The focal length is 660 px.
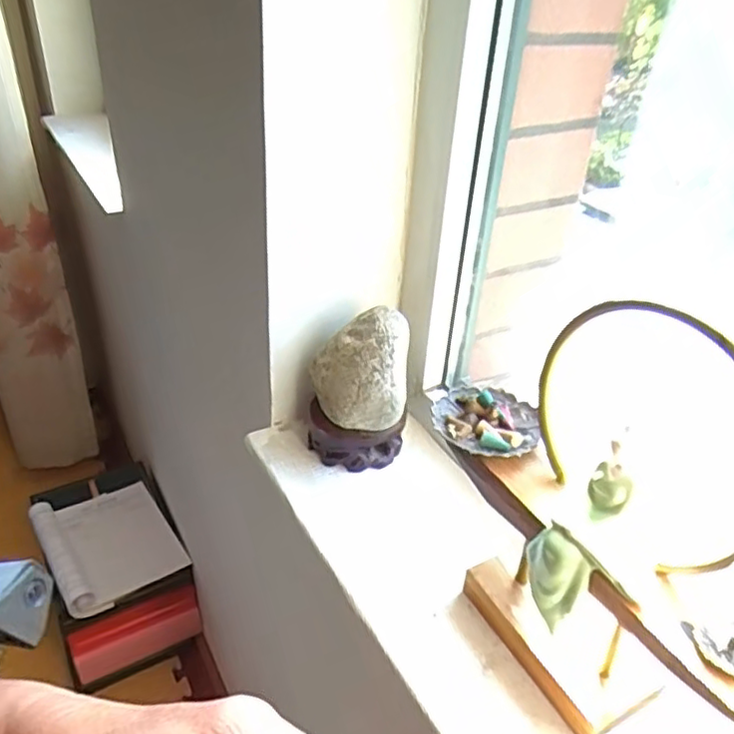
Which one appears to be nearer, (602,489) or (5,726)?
(5,726)

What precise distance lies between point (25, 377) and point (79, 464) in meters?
0.322

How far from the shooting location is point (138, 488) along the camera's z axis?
1430 millimetres

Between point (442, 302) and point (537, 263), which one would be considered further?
point (537, 263)

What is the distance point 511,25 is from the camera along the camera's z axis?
49.4cm

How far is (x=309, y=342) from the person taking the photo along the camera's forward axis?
622 millimetres

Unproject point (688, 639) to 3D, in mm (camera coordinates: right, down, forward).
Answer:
(169, 144, 348)

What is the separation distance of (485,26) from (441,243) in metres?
0.168

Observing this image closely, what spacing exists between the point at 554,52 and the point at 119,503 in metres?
1.201

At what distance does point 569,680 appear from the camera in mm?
429

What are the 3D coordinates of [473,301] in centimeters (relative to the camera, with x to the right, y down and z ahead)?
(9.8, -6.0, 60.8)

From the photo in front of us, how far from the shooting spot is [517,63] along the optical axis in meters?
0.515

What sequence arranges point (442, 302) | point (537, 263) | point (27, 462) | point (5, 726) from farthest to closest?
1. point (27, 462)
2. point (537, 263)
3. point (442, 302)
4. point (5, 726)

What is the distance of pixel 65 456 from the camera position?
71.77 inches

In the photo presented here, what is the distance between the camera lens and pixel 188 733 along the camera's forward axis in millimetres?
206

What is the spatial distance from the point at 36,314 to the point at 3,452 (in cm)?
51.4

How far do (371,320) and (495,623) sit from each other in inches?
10.08

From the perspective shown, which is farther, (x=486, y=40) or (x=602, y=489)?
(x=486, y=40)

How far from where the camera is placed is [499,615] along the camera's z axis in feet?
1.536

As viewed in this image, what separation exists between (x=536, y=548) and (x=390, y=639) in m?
0.129

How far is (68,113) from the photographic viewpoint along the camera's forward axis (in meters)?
1.498

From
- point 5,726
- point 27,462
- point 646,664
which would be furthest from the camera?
point 27,462

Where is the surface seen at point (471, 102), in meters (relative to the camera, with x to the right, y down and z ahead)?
(0.081, -0.206, 0.514)
